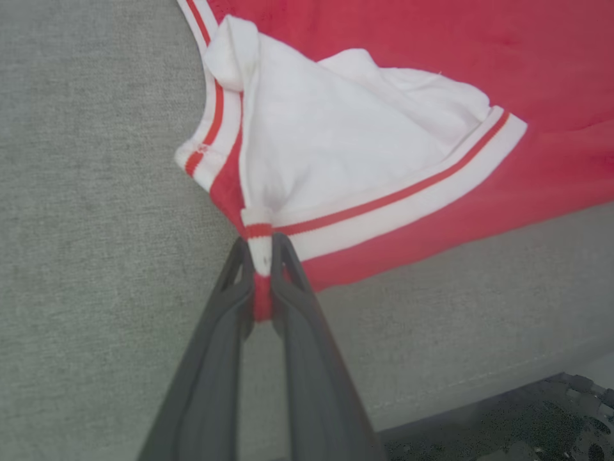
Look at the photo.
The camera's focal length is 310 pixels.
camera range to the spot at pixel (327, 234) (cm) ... 14.1
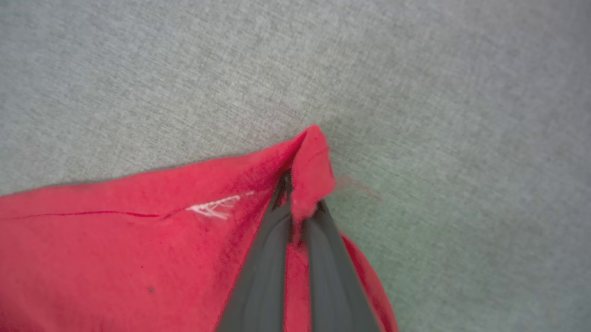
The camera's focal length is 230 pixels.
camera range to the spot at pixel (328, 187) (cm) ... 9.1
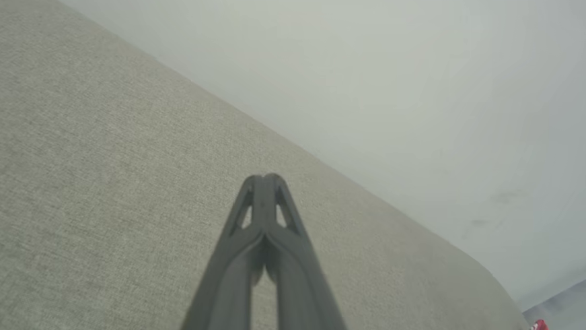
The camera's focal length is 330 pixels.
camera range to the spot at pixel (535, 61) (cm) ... 62.6
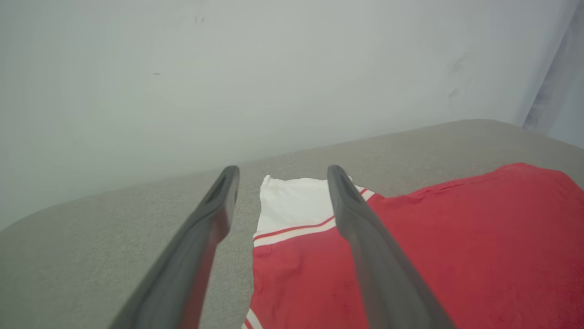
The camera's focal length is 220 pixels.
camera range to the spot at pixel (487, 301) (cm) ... 18.9
